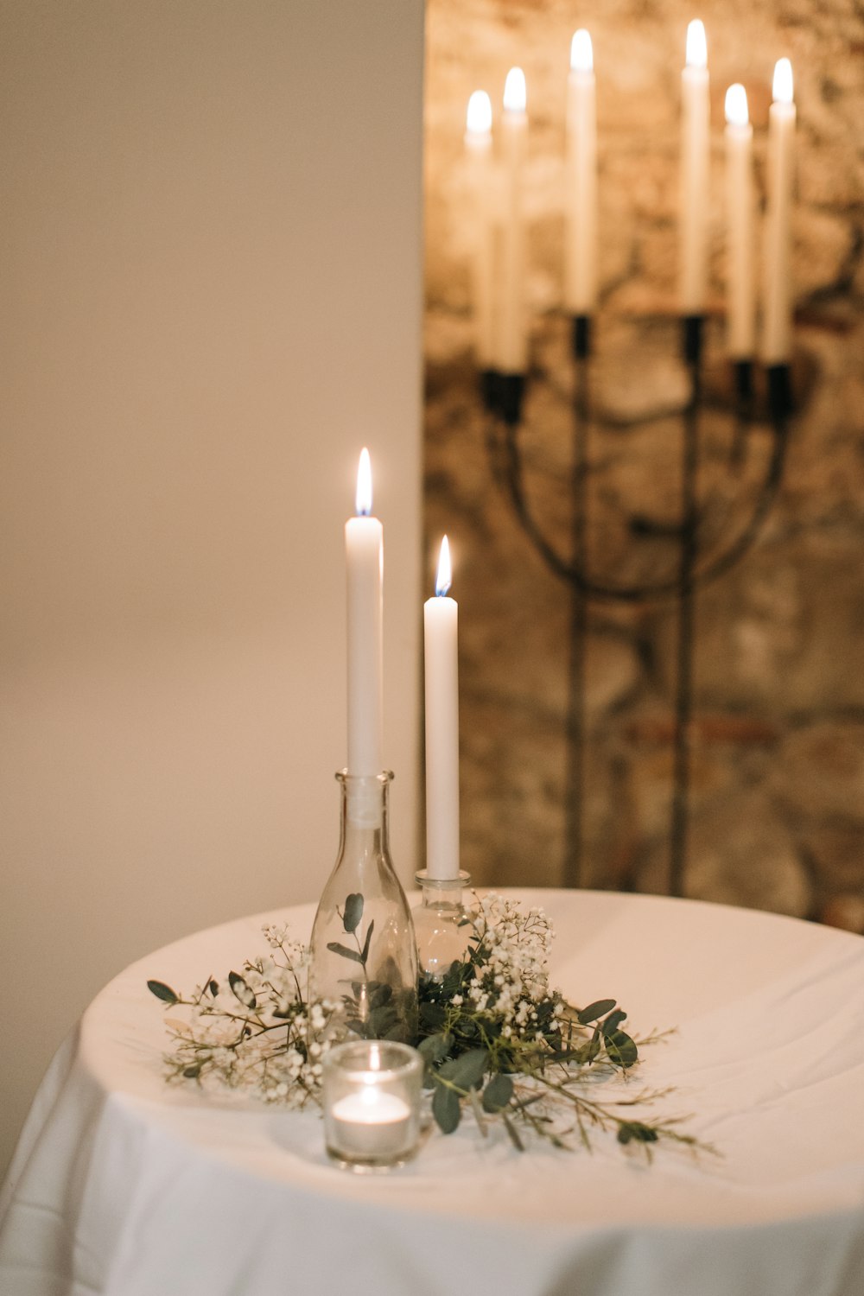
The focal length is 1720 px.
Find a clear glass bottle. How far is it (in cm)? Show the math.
Position in the image: (365, 923)
Edges: (358, 775), (371, 1037)
Apparent size = sqrt((371 - 358)**2 + (1037 - 775)**2) = 262 px
Physical size ~ 17.7 cm
Distance = focal length * physical size / apparent size = 1720 * 17.7 / 262 = 116.2 cm
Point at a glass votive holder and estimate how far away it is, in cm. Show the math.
Position in the image: (372, 1103)
Edges: (370, 1171), (373, 1039)
Apparent size = sqrt((373 - 370)**2 + (1171 - 1039)**2) = 132 px
Physical size ~ 8.0 cm
Distance = focal length * physical size / apparent size = 1720 * 8.0 / 132 = 104.2 cm
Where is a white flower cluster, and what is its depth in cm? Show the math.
Position in the image: (257, 1028)
Edges: (200, 1081), (308, 961)
Apparent size = sqrt((308 - 200)**2 + (1081 - 961)**2) = 161 px
Physical size ~ 11.3 cm
Distance = focal length * physical size / apparent size = 1720 * 11.3 / 161 = 120.7 cm
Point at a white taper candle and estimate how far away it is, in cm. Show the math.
Position in the image: (441, 726)
Edges: (441, 876), (444, 536)
Apparent size = sqrt((444 - 441)**2 + (876 - 536)**2) = 340 px
Physical size ~ 24.3 cm
Distance = focal length * physical size / apparent size = 1720 * 24.3 / 340 = 122.9 cm
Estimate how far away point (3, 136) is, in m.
1.87
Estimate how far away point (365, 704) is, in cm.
114.9
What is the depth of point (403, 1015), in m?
1.15
